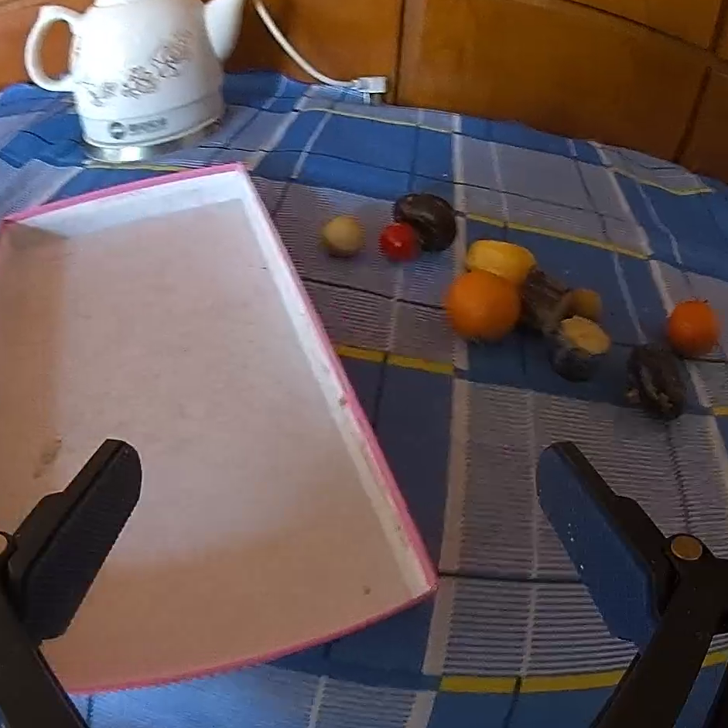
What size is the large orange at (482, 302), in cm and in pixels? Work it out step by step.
Real size ≈ 3.7 cm
Edge pixels: (482, 271), (482, 340)
Apparent size = 340 - 271 = 69 px
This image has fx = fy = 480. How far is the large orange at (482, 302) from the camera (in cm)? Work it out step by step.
Distance from the camera = focal length * real size / apparent size = 480 * 3.7 / 69 = 25.7 cm
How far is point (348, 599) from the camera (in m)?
0.16
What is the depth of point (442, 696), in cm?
13.2
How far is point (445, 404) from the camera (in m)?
0.23
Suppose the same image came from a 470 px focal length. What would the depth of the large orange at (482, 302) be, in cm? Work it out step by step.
Distance from the camera = focal length * real size / apparent size = 470 * 3.7 / 69 = 25.2 cm
